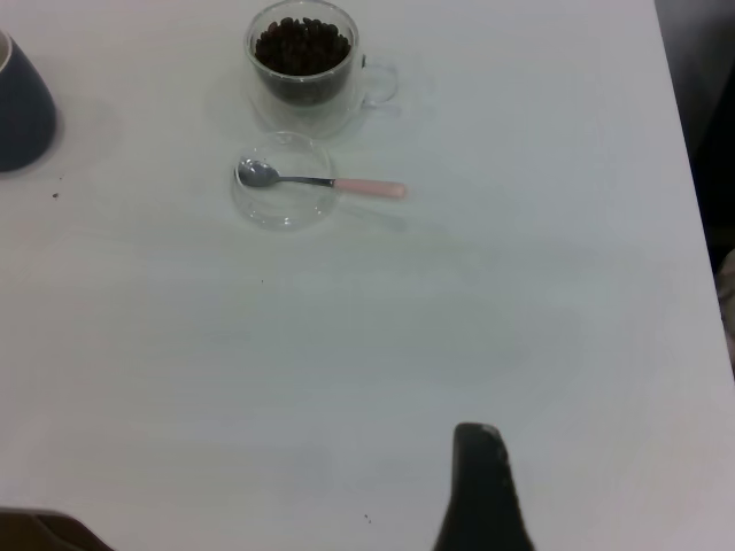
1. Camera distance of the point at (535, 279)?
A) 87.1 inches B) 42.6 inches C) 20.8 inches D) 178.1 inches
C
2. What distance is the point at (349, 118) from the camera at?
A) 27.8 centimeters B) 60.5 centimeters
B
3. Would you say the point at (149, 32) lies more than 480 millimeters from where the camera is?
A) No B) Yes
B
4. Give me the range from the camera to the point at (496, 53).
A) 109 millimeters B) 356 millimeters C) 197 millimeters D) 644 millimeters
D
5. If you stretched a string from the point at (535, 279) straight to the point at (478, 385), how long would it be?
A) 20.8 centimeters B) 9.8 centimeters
B
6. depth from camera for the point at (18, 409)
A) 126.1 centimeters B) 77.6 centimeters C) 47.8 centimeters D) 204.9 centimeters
C
